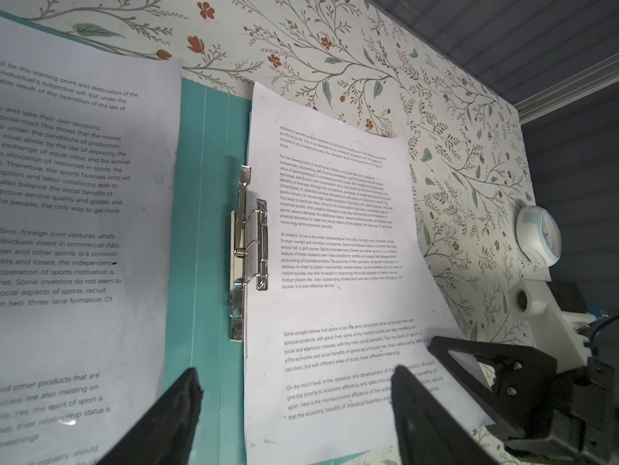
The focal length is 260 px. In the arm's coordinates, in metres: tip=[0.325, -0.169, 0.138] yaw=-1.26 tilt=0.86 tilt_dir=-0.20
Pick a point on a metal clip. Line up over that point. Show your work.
Metal clip: at (250, 241)
Where the gripper would land: (212, 343)
Error right in the picture ≈ 0.024 m
Error up in the picture ≈ 0.073 m
Picture right, in the arm's axes = (cos(yaw), sin(yaw)) = (cos(-1.26), sin(-1.26)) = (0.306, -0.952)
Picture up, in the arm's axes = (-sin(yaw), cos(yaw)) = (0.952, 0.306)
Move = error right · picture right + error up · picture up = 0.024 · (0.306, -0.952) + 0.073 · (0.952, 0.306) = (0.077, -0.001) m
Target = tip + move = (0.325, -0.169) + (0.077, -0.001) = (0.402, -0.170) m
Length of the move = √(0.077² + (-0.001)²) = 0.077 m
Lined up to begin with (within 0.02 m)? 0.077 ≥ 0.02, so no
